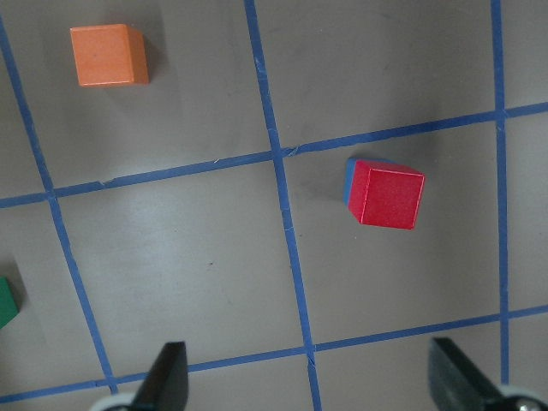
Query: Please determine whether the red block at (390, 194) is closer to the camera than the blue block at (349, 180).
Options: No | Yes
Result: Yes
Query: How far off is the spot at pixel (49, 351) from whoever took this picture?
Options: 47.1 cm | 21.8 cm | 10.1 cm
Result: 47.1 cm
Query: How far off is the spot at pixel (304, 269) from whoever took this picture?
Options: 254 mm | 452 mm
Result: 452 mm
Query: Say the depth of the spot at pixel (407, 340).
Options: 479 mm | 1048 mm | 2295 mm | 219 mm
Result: 479 mm
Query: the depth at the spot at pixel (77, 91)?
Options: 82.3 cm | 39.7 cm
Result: 39.7 cm
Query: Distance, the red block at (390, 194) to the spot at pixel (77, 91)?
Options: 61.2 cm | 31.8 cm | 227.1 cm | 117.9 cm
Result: 31.8 cm
